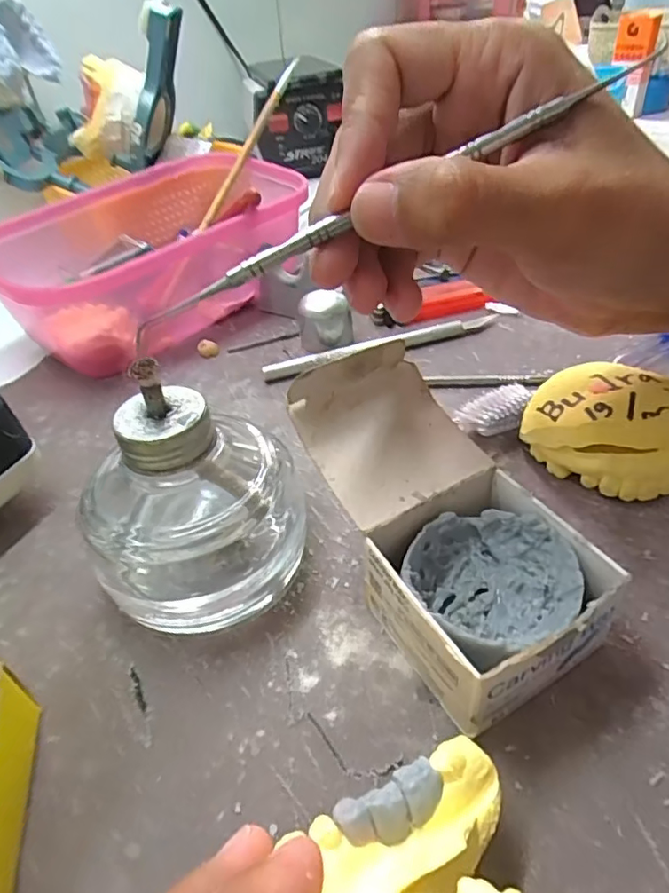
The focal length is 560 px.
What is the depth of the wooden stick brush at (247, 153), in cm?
39.6
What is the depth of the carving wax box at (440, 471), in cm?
17.6
